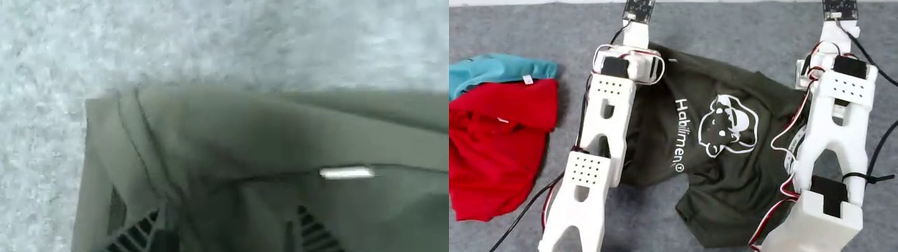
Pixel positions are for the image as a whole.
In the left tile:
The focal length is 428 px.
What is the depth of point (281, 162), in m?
0.153
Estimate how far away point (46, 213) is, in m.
0.160
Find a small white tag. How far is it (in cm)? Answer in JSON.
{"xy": [347, 172], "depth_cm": 15.2}
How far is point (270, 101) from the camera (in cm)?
15.7
